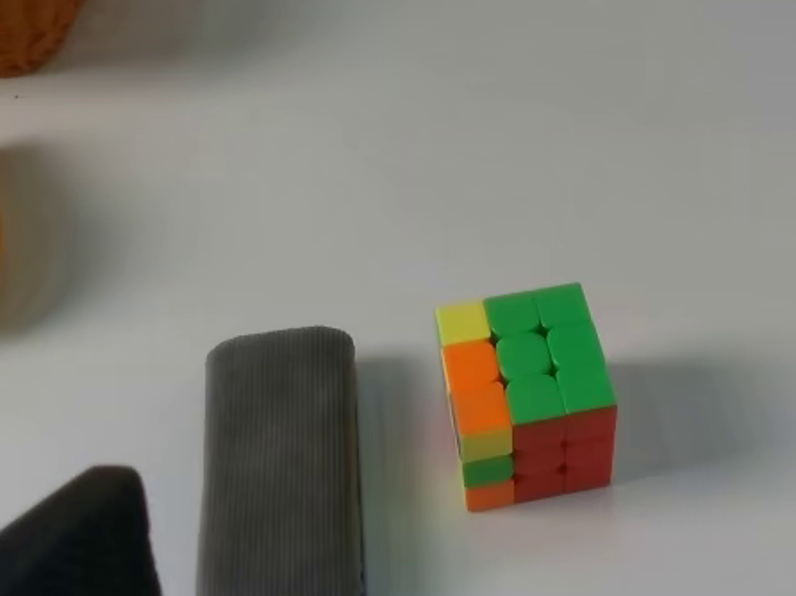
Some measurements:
**Which way is the block @ column 284, row 479 from the fingertips, left or right, and how far? Reply in plain English.**
7.9 cm left, approximately.

**How far does the hand have to reach forward to get level with the block @ column 284, row 479? Reply in plain English.**
It's 20.4 cm.

**How far off are the gripper fingertips from the cube @ column 527, row 395? Reply in plain English.**
I estimate 21.6 cm.

